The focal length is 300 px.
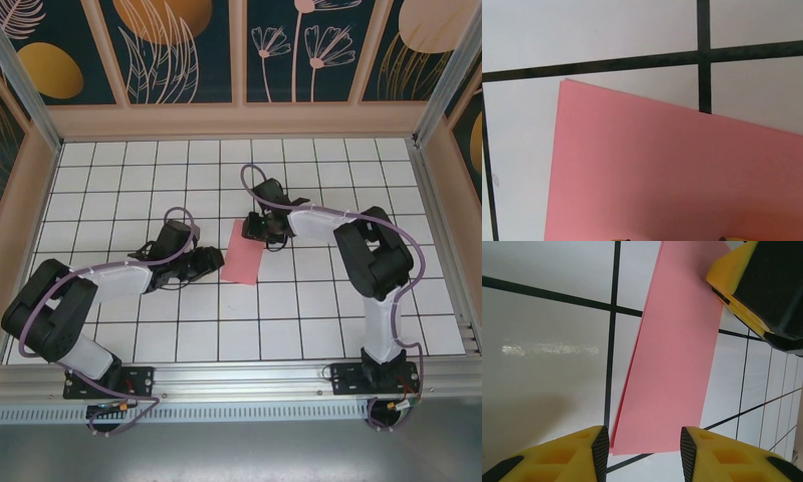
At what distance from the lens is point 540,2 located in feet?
0.381

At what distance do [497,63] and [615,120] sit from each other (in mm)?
60

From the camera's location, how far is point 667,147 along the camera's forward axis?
0.095 metres

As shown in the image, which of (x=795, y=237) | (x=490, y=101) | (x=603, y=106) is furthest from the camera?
(x=490, y=101)

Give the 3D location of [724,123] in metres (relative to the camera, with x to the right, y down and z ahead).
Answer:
(0.024, 0.001, 0.086)

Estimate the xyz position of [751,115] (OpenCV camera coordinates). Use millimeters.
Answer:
(31, -1, 83)

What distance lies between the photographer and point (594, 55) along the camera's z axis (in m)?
0.106

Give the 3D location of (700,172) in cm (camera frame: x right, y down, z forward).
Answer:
(1.8, 1.6, 9.1)

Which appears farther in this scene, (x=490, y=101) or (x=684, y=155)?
(x=490, y=101)

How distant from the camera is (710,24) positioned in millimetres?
87

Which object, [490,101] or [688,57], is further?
[490,101]

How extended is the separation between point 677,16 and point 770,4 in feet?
0.087

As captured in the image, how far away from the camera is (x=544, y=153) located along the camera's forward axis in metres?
0.121

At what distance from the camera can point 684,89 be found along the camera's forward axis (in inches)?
3.61

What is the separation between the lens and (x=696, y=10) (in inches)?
3.48

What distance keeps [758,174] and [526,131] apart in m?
0.091

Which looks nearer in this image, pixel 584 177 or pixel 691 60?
pixel 691 60

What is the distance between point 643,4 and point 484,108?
85 mm

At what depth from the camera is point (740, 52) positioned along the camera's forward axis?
0.273ft

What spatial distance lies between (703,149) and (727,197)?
16 mm

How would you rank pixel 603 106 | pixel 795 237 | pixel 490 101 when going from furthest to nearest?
pixel 490 101 > pixel 603 106 > pixel 795 237

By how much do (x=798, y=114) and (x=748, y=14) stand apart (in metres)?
0.030

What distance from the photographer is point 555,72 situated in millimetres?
115
